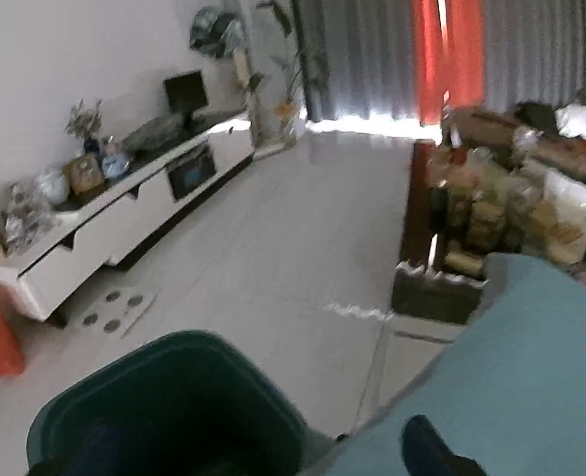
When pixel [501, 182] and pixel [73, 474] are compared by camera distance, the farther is pixel [501, 182].
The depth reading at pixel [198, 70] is 254 centimetres.
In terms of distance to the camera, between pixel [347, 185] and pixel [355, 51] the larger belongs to pixel [355, 51].
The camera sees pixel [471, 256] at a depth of 83 centimetres.
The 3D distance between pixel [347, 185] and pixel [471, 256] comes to 158 centimetres.
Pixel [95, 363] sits 116 centimetres from the camera.
